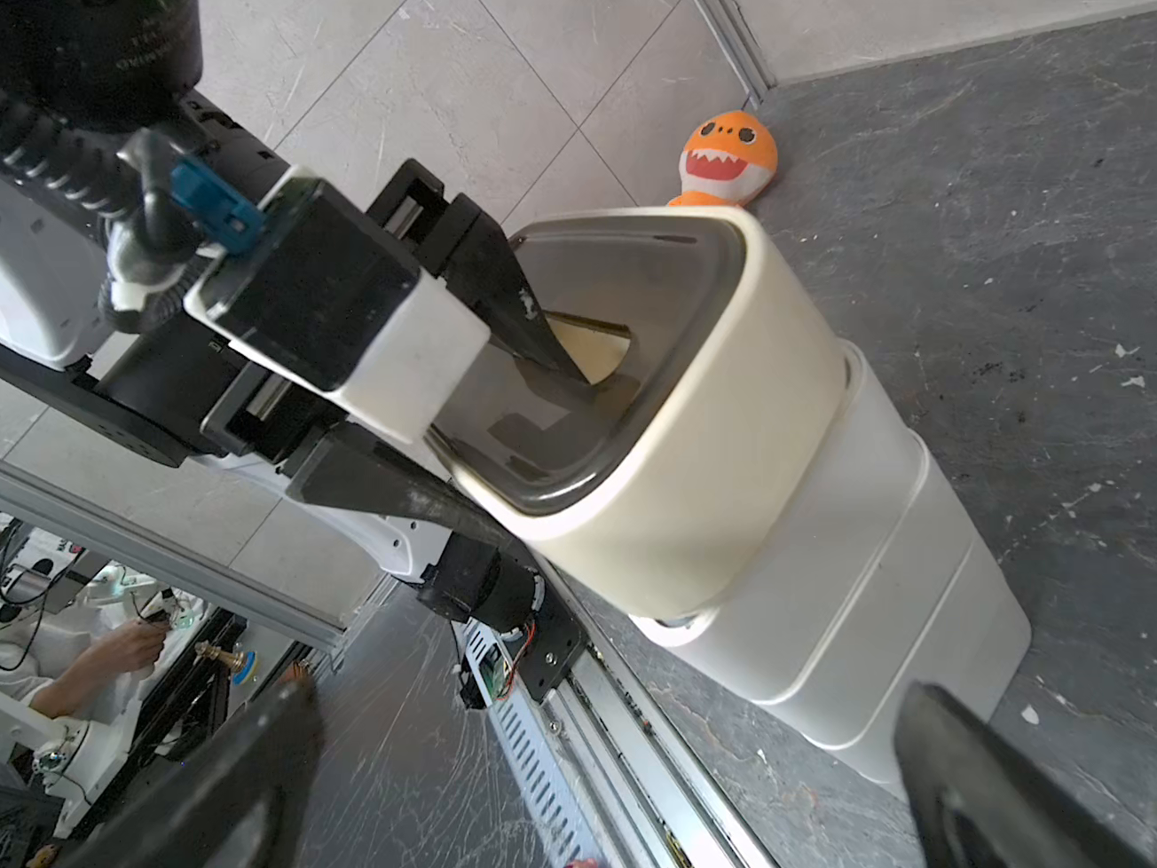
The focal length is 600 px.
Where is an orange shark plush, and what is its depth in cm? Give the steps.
Position in the image: (728, 162)
Endpoints: (680, 158), (777, 158)
Apparent size = 777 - 680 = 97 px
Real size ≈ 12.0 cm
Distance from the camera = focal length * real size / apparent size = 600 * 12.0 / 97 = 74.2 cm
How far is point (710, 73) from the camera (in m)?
0.931
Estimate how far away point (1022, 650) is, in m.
0.328
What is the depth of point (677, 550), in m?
0.172
